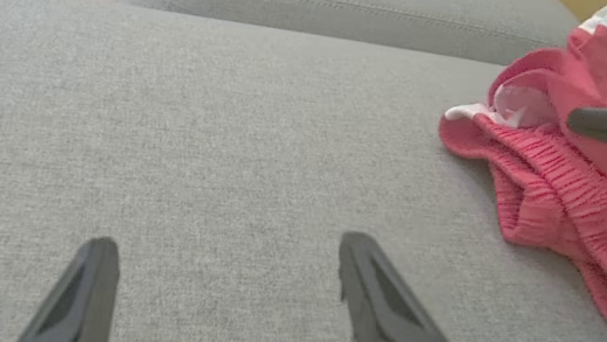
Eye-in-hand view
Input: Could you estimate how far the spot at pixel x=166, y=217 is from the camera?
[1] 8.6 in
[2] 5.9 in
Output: 1
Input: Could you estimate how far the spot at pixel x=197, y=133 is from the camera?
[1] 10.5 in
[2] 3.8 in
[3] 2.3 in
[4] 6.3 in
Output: 1
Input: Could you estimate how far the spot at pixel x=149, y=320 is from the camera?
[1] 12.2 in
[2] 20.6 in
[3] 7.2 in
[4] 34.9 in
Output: 3
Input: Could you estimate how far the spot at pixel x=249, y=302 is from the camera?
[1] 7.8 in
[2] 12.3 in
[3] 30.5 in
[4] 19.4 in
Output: 1
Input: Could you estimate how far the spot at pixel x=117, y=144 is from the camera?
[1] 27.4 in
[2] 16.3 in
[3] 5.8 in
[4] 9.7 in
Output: 4
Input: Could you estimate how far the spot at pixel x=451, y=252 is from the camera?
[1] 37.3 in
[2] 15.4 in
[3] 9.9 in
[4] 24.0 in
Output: 3
